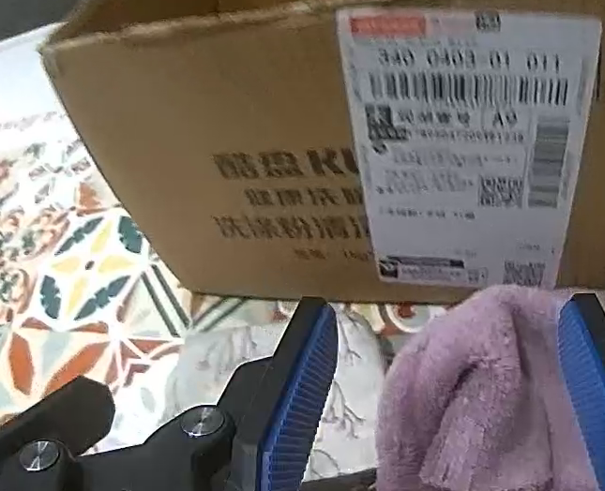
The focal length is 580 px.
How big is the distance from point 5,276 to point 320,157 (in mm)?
284

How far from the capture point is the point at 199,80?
0.600ft

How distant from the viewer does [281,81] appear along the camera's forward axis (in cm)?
17.4

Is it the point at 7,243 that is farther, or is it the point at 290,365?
the point at 7,243

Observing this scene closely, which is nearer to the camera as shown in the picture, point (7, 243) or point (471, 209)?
point (471, 209)

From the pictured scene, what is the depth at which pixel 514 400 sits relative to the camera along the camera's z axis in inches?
6.35

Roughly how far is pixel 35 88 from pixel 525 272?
1.852 ft

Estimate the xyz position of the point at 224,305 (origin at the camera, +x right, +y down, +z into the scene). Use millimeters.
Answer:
(-40, 31, 292)

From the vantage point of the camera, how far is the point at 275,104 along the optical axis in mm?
182

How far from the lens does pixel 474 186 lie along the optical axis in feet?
0.611

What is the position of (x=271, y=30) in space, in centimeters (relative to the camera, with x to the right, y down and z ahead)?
(-1.1, -6.1, 16.0)

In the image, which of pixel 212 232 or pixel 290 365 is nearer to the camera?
pixel 290 365

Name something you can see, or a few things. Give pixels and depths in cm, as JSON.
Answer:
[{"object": "cardboard box", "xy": [372, 112], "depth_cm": 17.3}, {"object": "purple cloth", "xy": [485, 412], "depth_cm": 16.2}]

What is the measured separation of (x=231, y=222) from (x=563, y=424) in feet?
0.488

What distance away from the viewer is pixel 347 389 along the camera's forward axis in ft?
0.693

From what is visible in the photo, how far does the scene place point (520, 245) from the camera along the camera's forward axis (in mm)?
205

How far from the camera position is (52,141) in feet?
1.578

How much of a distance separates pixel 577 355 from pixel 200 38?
13.8 centimetres
